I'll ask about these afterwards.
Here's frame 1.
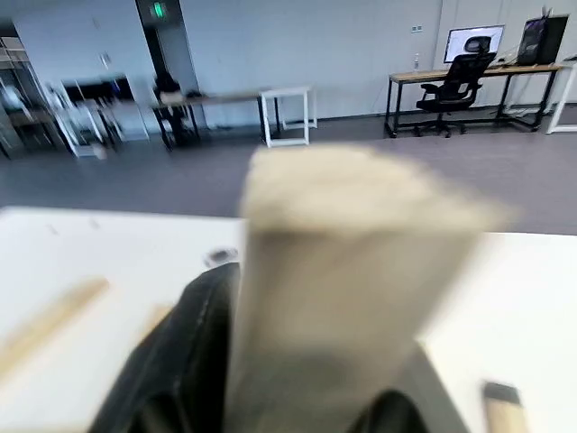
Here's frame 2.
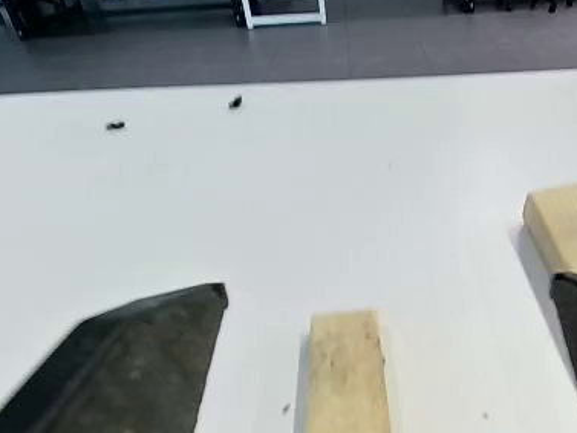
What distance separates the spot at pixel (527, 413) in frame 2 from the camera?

151mm

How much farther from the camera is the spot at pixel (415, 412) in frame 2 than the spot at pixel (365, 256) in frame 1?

108mm

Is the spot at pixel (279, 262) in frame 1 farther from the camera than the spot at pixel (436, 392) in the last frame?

Nope

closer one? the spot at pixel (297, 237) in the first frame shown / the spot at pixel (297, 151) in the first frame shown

The spot at pixel (297, 237) in the first frame shown

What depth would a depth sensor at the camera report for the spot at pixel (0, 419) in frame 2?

57mm

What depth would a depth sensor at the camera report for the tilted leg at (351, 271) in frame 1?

53mm

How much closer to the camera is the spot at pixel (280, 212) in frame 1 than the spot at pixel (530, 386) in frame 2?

107mm

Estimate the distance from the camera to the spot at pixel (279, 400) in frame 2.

175mm

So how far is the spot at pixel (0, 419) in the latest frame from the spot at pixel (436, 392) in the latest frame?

149mm

